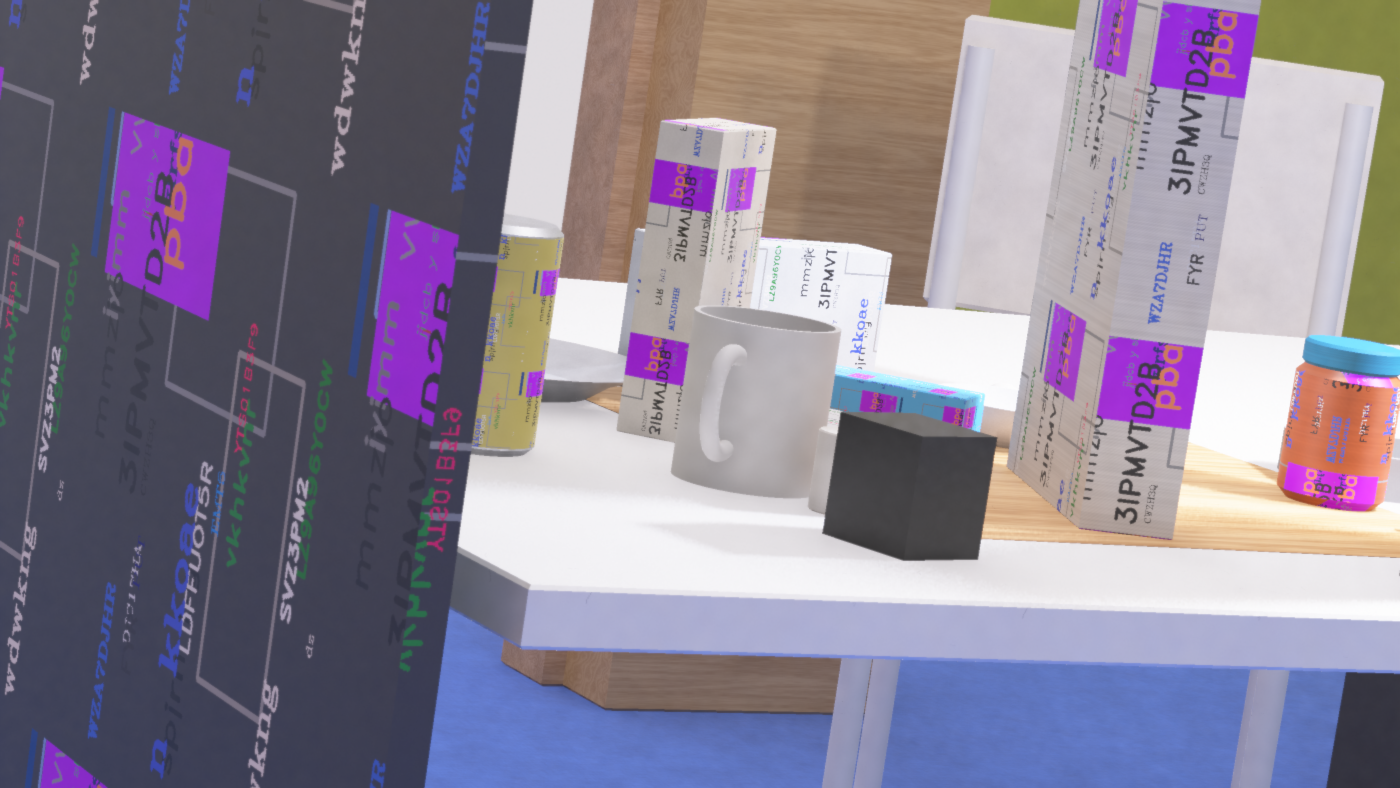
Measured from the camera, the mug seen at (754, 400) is 2.05 metres away.
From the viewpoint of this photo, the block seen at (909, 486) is 1.93 metres away.
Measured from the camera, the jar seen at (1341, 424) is 2.30 metres away.
